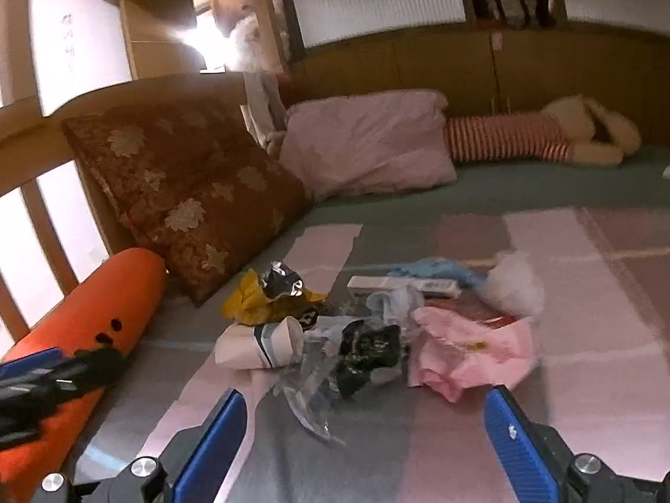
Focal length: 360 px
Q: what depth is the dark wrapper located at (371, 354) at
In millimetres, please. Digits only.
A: 320
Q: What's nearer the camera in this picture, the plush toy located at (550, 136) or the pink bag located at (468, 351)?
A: pink bag
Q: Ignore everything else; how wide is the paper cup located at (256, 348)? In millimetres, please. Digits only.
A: 50
